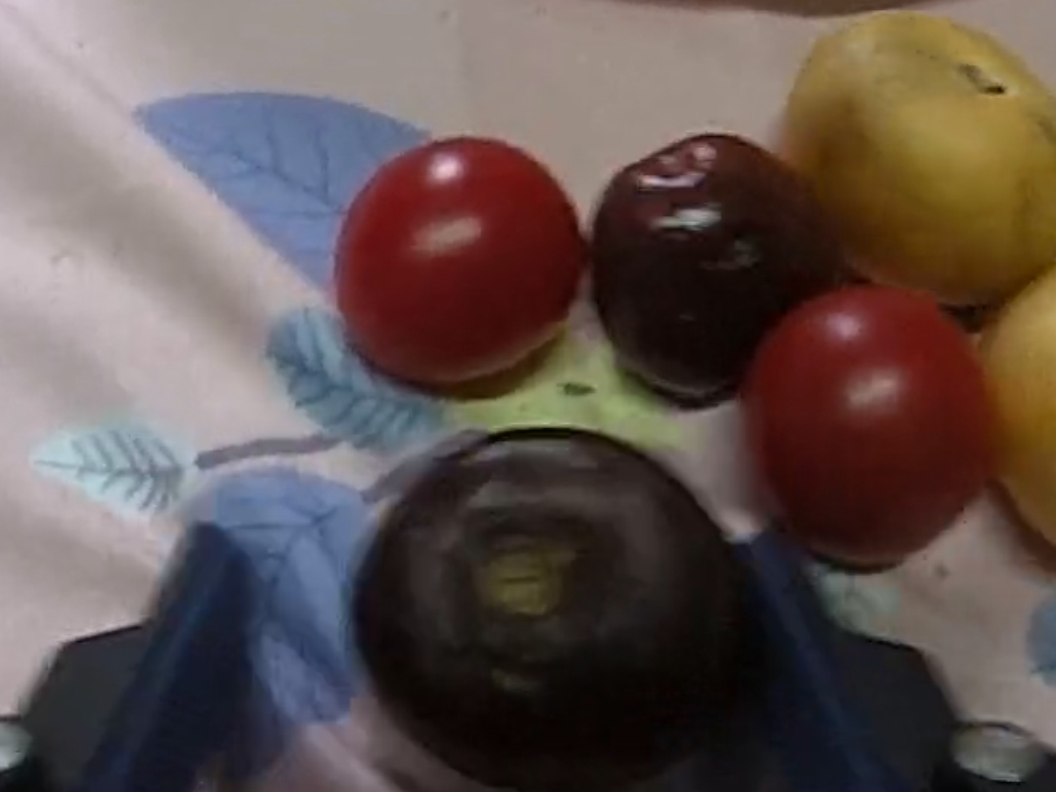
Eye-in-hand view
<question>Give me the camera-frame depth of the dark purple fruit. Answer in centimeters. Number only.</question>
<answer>9.7</answer>
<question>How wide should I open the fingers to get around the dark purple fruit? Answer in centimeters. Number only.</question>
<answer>3.8</answer>
